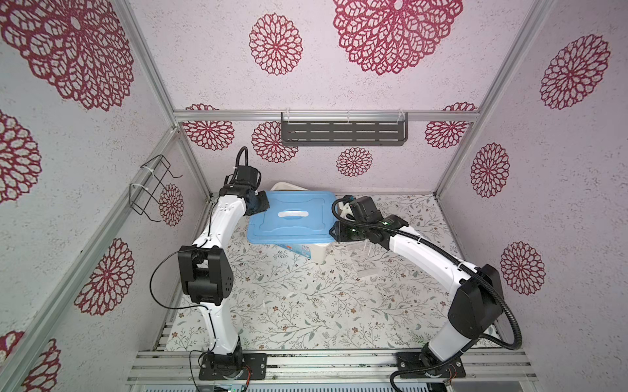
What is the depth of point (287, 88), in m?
0.884
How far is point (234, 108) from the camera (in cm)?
94.1
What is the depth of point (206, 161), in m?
1.124
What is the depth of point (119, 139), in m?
0.710
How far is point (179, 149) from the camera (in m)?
1.035
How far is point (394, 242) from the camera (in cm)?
57.6
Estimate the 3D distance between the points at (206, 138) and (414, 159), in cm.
93.7
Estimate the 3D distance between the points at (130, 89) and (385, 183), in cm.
108.6
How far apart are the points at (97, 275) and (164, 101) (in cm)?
62.3
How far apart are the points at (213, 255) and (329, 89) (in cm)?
72.2
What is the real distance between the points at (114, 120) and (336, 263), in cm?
85.8
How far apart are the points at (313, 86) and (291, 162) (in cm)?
35.3
